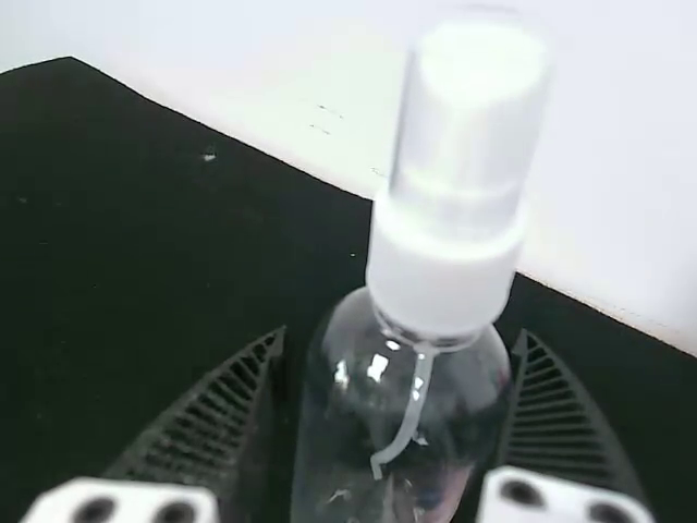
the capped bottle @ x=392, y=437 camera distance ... 10cm
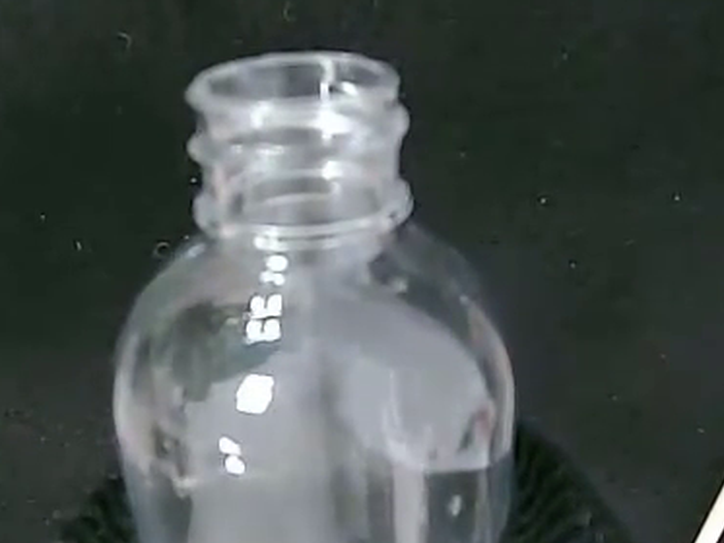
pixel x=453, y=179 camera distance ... 17cm
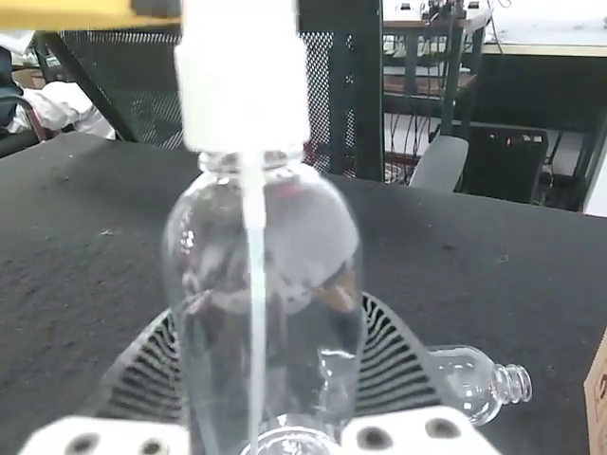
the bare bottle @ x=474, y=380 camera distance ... 23cm
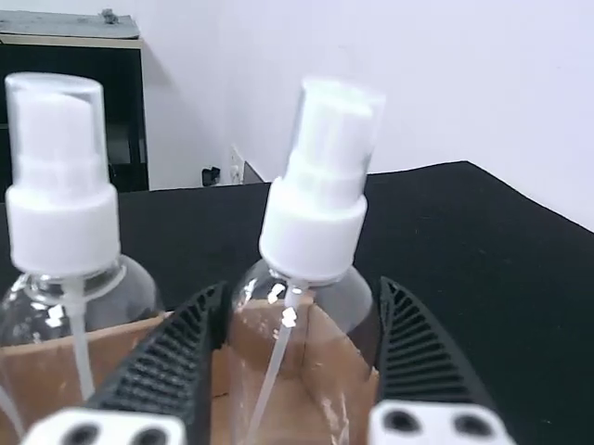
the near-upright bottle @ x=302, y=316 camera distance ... 11cm
